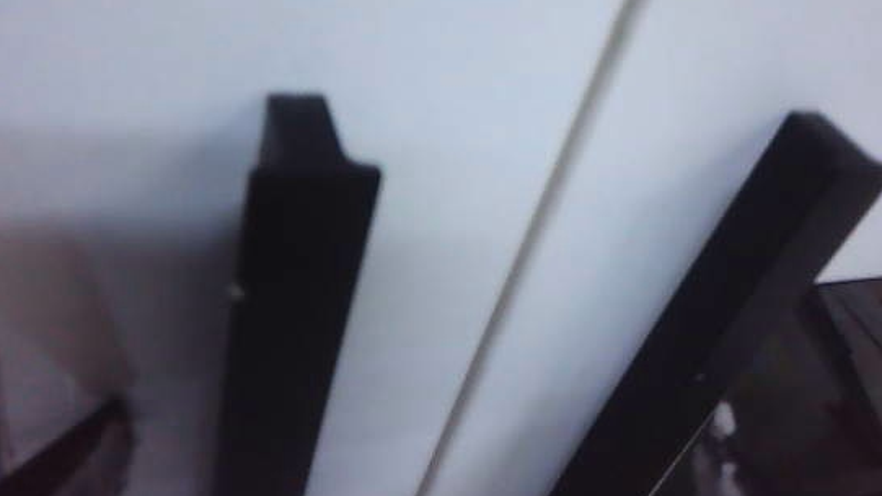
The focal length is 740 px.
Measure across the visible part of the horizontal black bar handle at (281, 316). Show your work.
Physical size: about 1.2 cm
Edge pixels: (235, 306), (343, 331)
Apparent size = sqrt((343 - 235)^2 + (331 - 306)^2) = 111 px
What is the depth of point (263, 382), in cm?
8.5
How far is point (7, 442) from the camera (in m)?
0.098
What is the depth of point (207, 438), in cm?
10.8
